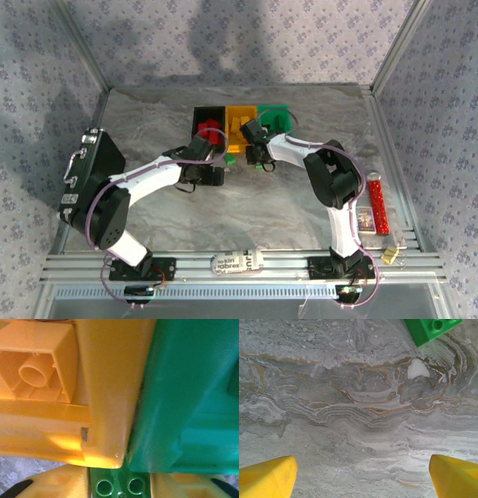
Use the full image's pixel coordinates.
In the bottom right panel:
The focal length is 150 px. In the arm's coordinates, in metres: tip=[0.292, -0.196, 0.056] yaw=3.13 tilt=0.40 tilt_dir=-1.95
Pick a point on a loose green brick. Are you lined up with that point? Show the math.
Loose green brick: pixel (431, 328)
Going straight down, the gripper lands at: (355, 443)
Error right in the image ≈ 0.055 m
Error up in the image ≈ 0.095 m
Image right, in the arm's axes = (cos(yaw), sin(yaw)) = (cos(3.13), sin(3.13)) = (-1.000, 0.012)
Image up, in the arm's axes = (-sin(yaw), cos(yaw)) = (-0.012, -1.000)
Move = error right * image right + error up * image up = 0.055 * (-1.000, 0.012) + 0.095 * (-0.012, -1.000) = (-0.056, -0.094) m
Target = tip + move = (0.292, -0.196) + (-0.056, -0.094) = (0.236, -0.290) m
Distance to move = sqrt((-0.056)^2 + (-0.094)^2) = 0.109 m
Lined up (within 0.02 m)? 0.109 >= 0.02, so no
